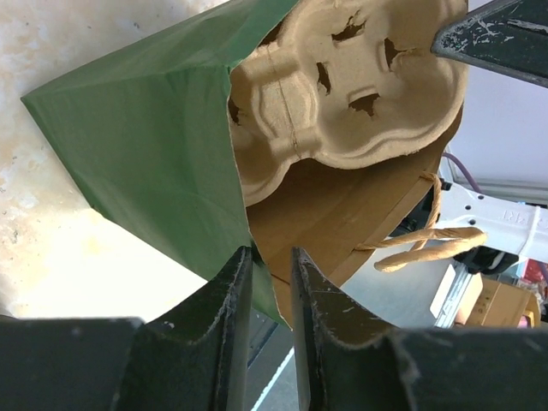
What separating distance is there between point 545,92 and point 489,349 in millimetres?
749

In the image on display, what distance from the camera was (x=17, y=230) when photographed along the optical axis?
0.311m

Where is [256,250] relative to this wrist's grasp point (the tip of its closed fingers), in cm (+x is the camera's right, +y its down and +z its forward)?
(-0.6, -0.2, -0.5)

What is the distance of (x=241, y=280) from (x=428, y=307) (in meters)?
0.858

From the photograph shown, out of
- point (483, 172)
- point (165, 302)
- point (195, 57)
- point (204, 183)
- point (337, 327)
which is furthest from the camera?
point (483, 172)

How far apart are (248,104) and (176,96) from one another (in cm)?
7.9

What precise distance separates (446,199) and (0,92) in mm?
484

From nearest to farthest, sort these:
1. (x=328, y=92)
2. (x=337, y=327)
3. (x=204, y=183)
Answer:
(x=337, y=327) → (x=204, y=183) → (x=328, y=92)

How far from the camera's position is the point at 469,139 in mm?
769

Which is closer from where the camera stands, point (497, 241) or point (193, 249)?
point (193, 249)

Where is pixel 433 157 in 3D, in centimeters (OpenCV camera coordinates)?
(10.8, -3.2, 25.1)

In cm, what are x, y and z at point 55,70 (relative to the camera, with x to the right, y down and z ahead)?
(-18.9, -11.6, 31.5)

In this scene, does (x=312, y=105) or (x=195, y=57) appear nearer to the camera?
(x=195, y=57)

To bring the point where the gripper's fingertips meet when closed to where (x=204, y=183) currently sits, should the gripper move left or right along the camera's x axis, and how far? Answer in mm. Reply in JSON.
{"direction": "left", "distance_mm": 28}

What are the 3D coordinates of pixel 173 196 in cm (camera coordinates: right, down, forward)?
(-5.0, -0.4, 18.5)

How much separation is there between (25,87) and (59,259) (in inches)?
5.95

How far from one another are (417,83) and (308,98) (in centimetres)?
6.9

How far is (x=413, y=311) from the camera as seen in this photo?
0.807 m

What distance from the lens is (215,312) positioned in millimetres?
80

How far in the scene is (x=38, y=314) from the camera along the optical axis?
1.083ft

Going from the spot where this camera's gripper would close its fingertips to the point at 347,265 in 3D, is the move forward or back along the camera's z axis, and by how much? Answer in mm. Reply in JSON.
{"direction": "forward", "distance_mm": 42}

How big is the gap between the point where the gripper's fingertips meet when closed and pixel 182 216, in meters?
0.060

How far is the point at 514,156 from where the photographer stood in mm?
735

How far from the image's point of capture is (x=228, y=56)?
120 millimetres

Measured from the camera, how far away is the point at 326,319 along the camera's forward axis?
0.076 meters

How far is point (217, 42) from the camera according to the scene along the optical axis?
13.8cm

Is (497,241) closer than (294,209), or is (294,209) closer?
(294,209)
